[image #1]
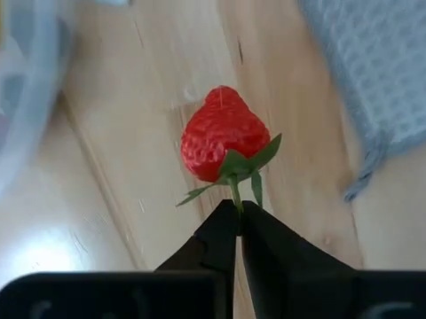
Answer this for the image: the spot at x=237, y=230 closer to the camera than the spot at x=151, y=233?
yes

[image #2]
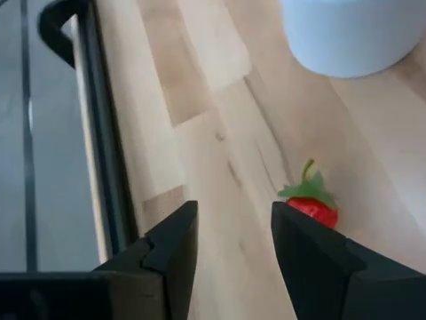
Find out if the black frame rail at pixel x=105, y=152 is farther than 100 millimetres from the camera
yes

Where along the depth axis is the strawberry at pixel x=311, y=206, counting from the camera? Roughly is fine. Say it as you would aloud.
one hundred sixty-seven millimetres

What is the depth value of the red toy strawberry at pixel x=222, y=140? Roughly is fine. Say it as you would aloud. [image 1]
ninety millimetres

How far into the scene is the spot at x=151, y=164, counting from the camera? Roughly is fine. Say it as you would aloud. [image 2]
two hundred sixty-one millimetres

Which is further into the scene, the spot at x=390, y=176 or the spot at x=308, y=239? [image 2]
the spot at x=390, y=176

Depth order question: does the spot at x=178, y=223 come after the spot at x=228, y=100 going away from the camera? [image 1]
yes

